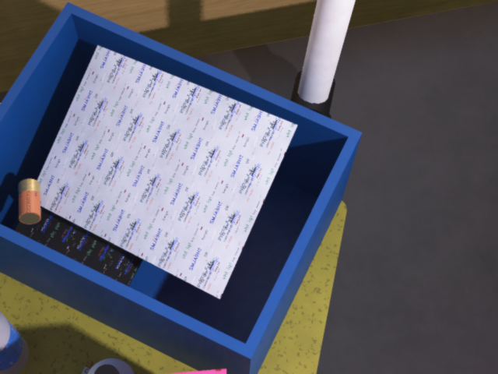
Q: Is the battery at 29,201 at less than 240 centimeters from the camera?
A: Yes
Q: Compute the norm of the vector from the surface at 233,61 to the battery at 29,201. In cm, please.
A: 41 centimeters
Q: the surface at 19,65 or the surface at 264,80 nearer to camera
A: The surface at 264,80
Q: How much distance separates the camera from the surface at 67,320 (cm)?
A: 127 centimeters
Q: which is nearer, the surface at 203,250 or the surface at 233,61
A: The surface at 203,250
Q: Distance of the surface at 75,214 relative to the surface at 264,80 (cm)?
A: 39 centimeters
